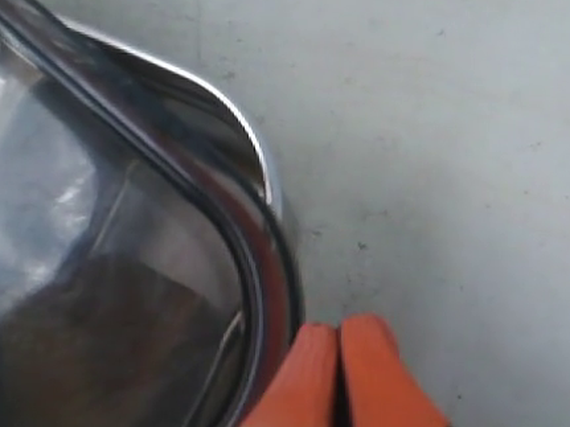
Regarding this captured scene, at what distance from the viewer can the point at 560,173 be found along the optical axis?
0.600ft

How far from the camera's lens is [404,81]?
200mm

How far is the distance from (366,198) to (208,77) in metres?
0.067

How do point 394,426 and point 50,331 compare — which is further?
point 50,331

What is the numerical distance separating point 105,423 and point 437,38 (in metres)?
0.149

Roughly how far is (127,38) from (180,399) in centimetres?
12.1

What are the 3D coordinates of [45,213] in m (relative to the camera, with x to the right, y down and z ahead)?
(-0.068, 0.000, 0.194)

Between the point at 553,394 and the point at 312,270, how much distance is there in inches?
2.99

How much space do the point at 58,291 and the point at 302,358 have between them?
0.376 ft

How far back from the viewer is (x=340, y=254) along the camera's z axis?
0.197 m

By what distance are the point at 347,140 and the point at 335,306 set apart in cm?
5.1

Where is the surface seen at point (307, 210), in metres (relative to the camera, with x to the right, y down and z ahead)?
(0.007, -0.001, 0.201)

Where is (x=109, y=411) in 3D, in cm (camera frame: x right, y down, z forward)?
(-4.9, 5.5, 19.0)

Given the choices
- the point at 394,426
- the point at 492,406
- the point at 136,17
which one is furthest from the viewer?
the point at 136,17

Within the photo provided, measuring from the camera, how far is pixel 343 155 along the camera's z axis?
0.201m

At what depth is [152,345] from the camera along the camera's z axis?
18.9 cm

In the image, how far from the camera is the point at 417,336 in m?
0.187

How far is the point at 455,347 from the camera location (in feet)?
0.604

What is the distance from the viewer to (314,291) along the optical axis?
0.197 metres

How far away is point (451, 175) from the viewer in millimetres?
191

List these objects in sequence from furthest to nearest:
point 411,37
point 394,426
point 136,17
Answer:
point 136,17 > point 411,37 > point 394,426

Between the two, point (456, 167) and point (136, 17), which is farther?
point (136, 17)

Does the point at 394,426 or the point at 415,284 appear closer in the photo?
the point at 394,426
